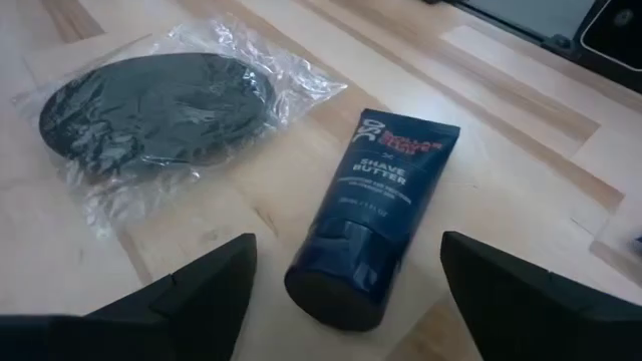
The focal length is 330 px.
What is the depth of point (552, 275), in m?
0.074
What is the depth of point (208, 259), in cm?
8.2
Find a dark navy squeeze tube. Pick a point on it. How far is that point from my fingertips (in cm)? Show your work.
Where the fingertips would meet: at (353, 240), depth ≈ 11.0 cm
Dark navy squeeze tube: at (373, 231), depth ≈ 9.6 cm
Forward = object depth − fingertip depth = 9.6 − 11.0 = -1.4 cm
Right of the fingertips ≈ 0.5 cm
Down from the fingertips ≈ -0.5 cm
Distance = √(forward² + right² + down²) = √((-1.4)² + 0.5² + (-0.5)²) = 1.6 cm
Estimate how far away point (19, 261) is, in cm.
10.4
